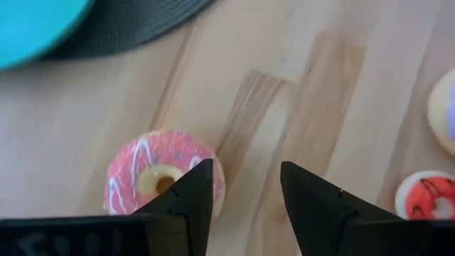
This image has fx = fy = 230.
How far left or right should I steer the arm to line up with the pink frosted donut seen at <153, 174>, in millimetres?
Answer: 60 mm to the left
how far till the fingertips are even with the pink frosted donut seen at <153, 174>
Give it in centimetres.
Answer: 3.6 cm
